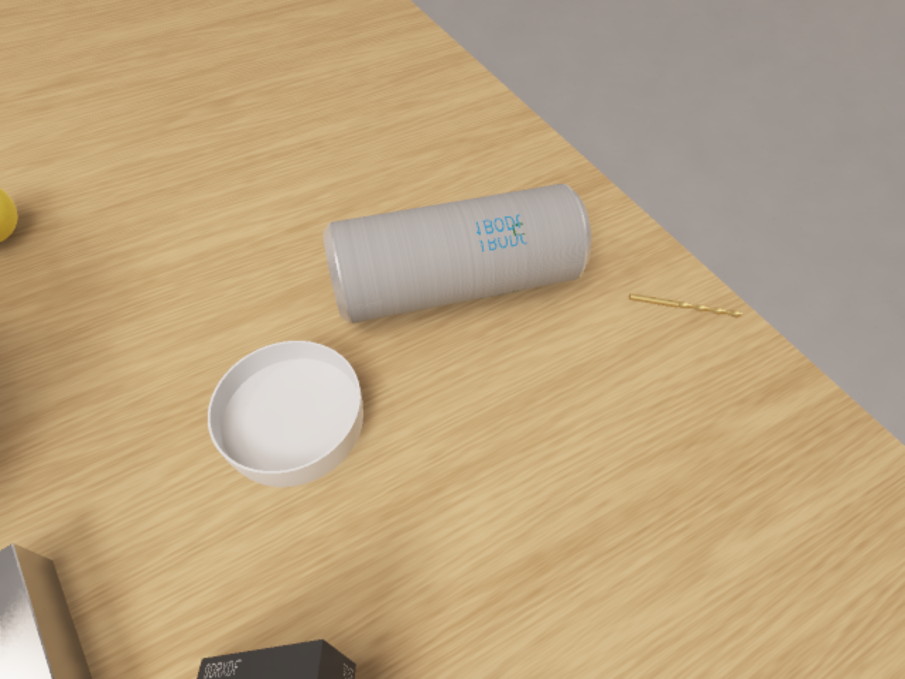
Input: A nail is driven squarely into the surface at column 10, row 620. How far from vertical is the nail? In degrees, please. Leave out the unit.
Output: 0
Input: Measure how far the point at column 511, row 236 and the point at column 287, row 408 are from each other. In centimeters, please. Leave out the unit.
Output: 13.8
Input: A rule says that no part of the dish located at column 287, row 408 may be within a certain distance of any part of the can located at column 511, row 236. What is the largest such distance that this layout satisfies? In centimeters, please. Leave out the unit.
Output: 1.8
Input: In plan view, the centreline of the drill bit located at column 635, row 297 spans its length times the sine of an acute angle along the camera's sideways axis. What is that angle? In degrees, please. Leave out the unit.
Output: 78
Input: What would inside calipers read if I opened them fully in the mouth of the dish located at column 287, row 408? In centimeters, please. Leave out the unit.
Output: 6.7
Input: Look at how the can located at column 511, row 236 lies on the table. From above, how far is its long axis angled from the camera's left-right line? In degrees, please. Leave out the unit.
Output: 14
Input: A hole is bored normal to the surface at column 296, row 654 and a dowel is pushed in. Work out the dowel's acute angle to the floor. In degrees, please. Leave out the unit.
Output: 41
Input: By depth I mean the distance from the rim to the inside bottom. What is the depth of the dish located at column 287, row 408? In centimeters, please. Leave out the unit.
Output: 1.4
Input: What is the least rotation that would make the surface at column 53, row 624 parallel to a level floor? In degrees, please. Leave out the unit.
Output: 90
